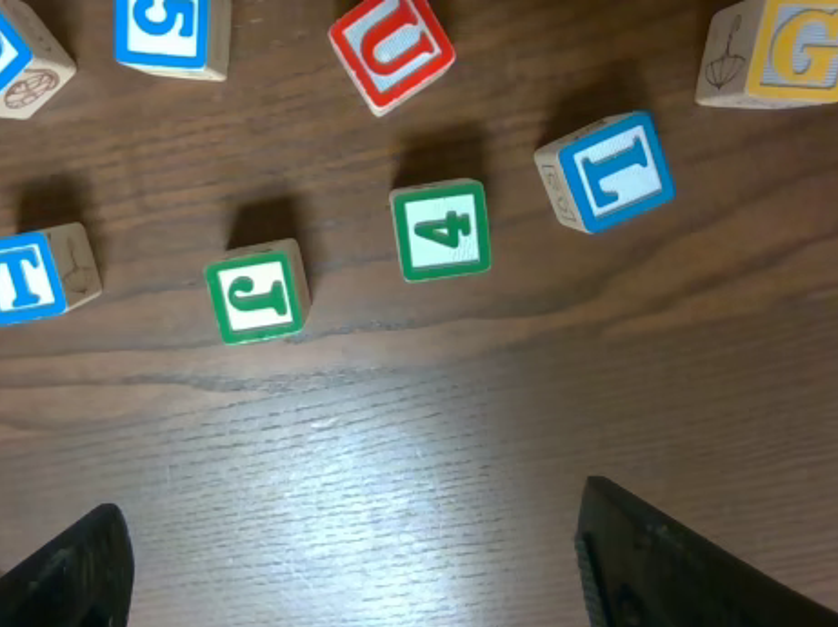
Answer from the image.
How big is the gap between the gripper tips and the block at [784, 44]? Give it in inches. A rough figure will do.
8 in
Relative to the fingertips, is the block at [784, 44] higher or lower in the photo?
higher
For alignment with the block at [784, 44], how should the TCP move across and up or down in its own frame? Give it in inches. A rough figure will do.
right 5 in; up 3 in
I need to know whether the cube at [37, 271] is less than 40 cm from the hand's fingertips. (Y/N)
Y
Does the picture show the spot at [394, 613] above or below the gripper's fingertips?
below
